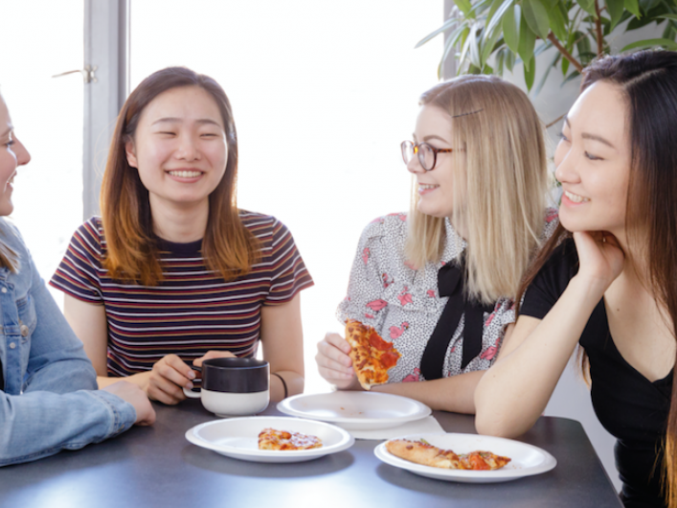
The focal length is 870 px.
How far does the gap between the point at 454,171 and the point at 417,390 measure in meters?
0.48

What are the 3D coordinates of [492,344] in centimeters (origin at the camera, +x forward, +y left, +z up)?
(182, -31, -19)

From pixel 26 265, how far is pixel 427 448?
0.83 metres

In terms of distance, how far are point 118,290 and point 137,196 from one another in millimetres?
223

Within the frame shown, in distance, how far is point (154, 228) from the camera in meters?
1.96

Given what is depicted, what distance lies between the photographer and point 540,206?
6.23ft

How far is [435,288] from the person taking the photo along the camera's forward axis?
74.8 inches

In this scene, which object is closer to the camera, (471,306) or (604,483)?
(604,483)

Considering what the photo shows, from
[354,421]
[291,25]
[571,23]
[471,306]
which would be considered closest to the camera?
[354,421]

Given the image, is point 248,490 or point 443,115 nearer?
point 248,490

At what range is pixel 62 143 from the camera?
9.55ft

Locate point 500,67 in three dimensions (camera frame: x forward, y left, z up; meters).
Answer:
(2.28, -0.41, 0.48)

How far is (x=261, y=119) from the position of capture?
113 inches

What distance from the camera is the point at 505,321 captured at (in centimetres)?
181

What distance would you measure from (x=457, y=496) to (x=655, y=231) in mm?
558

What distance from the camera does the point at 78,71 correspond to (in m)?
2.87

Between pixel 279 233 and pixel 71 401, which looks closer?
pixel 71 401

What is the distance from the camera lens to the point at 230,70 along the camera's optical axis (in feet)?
9.44

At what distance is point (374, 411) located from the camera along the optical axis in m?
1.47

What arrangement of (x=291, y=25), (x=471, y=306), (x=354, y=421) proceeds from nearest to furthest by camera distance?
(x=354, y=421)
(x=471, y=306)
(x=291, y=25)

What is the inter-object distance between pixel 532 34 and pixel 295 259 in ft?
2.40

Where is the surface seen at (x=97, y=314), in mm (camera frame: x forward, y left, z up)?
(1918, 542, -137)

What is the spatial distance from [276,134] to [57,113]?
2.46 ft
